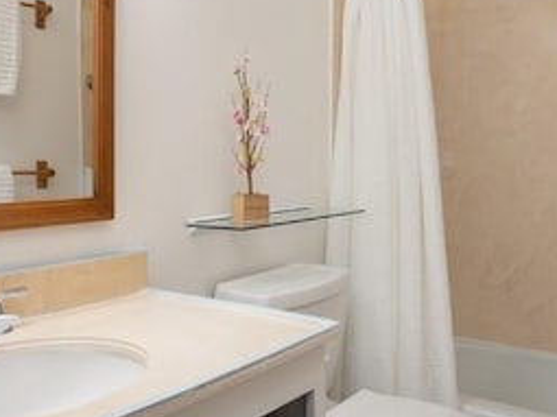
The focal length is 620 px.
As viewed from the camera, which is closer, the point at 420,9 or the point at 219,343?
the point at 219,343

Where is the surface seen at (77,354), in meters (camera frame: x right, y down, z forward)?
(-0.38, 0.27, 1.20)

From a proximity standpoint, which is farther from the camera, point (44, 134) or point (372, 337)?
point (372, 337)

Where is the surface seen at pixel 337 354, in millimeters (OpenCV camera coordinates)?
(195, 475, 2106)

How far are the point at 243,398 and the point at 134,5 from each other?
1.00 meters

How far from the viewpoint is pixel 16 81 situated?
4.40 ft

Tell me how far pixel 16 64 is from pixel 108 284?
1.75 ft

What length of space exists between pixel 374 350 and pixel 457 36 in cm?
145

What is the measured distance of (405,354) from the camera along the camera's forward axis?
2.09 meters

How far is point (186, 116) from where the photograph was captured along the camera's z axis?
5.61 feet

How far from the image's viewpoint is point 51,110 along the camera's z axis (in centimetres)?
140

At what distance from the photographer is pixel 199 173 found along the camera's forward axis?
5.79ft

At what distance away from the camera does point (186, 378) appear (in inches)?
39.0

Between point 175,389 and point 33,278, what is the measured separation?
1.74 feet

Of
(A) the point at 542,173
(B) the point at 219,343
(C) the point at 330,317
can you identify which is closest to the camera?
(B) the point at 219,343

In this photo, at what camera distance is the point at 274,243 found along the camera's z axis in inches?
81.5

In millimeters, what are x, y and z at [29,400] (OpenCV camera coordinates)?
(-451, 343, 1170)

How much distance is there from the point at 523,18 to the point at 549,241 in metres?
0.93

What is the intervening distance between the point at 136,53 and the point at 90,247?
0.50 metres

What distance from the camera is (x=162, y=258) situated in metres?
1.67

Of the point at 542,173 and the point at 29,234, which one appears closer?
the point at 29,234

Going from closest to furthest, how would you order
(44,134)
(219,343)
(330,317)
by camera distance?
(219,343)
(44,134)
(330,317)

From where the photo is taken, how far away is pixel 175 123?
5.52 ft
